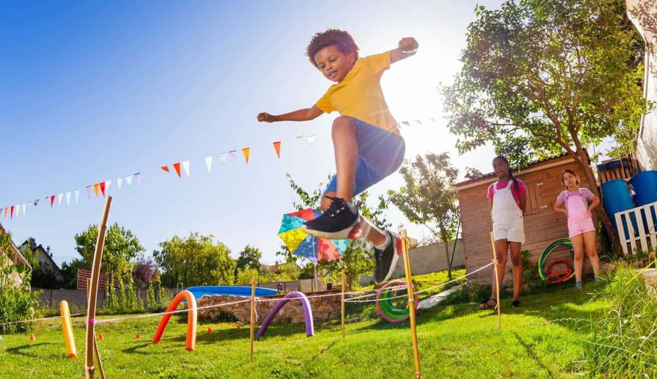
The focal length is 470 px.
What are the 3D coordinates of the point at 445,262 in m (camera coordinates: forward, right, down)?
(24.77, 6.12, 3.78)

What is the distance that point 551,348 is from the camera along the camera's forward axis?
177 inches

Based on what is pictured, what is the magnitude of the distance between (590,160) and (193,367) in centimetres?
1097

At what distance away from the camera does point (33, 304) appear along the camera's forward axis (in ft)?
36.7

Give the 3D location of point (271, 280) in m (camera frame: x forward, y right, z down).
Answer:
(32.28, -3.85, 6.20)

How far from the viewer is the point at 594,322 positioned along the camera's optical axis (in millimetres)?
4059

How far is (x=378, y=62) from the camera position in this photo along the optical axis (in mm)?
2479

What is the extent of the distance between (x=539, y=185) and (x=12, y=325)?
39.9 ft

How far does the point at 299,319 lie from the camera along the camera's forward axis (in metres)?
12.6

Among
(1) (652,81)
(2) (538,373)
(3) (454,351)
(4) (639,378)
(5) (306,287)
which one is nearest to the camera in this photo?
(4) (639,378)

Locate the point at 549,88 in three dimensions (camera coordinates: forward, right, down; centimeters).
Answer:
(961, 447, -203)

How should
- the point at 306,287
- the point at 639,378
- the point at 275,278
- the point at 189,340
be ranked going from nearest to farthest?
the point at 639,378
the point at 189,340
the point at 306,287
the point at 275,278

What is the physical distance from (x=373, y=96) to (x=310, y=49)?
17.0 inches

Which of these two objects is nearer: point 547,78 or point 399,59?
point 399,59

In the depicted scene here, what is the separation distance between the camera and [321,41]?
2.53 m

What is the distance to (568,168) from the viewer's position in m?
10.9

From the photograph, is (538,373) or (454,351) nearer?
(538,373)

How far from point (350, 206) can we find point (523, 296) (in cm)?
755

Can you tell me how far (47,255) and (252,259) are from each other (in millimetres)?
16613

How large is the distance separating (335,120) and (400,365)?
364 centimetres

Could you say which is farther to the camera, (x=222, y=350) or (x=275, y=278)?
(x=275, y=278)

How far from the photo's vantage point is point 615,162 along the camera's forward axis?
13711mm

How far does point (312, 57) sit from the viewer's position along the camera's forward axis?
2.59 meters
